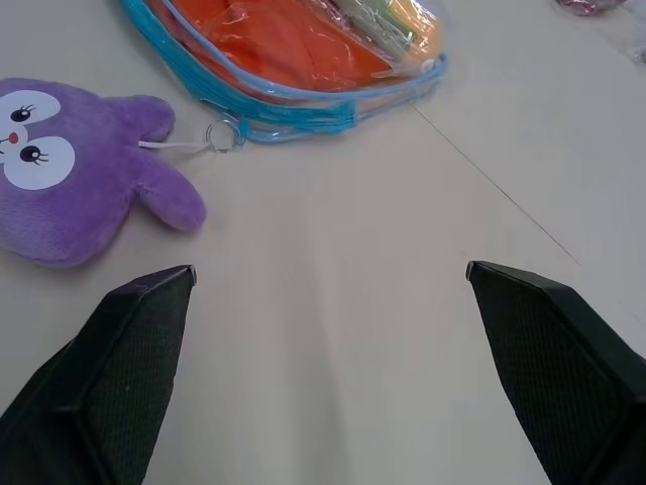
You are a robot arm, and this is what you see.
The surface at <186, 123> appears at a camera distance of 23.8 cm.
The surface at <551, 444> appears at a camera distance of 6.9 cm.
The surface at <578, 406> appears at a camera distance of 6.3 cm.
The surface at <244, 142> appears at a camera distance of 24.6 cm.
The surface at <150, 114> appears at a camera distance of 20.7 cm.
